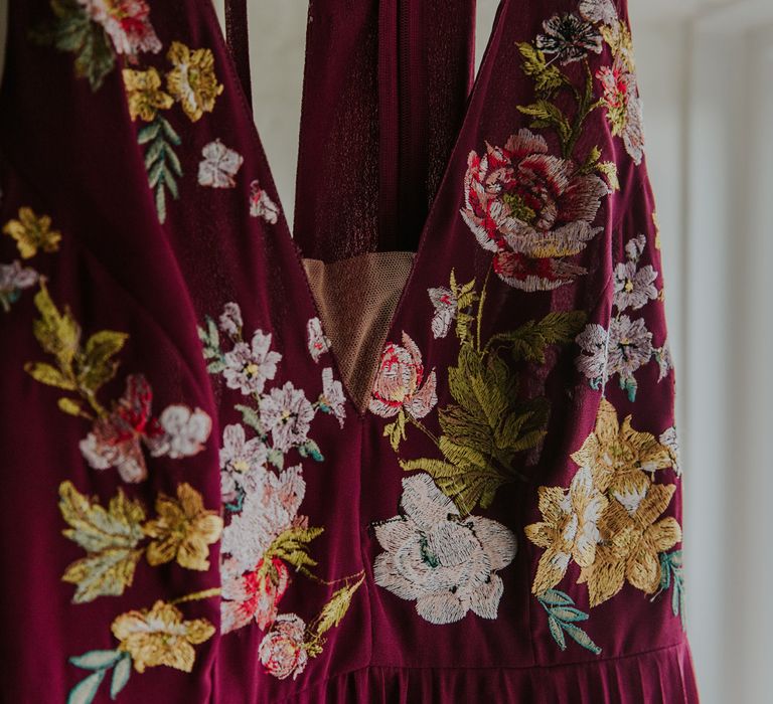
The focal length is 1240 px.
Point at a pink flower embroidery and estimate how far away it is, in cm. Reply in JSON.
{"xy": [531, 211], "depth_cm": 63.6}
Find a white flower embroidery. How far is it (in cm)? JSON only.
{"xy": [442, 555], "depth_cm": 62.6}
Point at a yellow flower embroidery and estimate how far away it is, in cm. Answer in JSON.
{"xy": [566, 528], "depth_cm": 62.7}
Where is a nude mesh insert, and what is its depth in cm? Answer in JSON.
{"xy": [359, 310], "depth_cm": 60.8}
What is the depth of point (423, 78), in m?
0.632
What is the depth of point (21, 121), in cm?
49.5
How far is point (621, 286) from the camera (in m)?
0.652
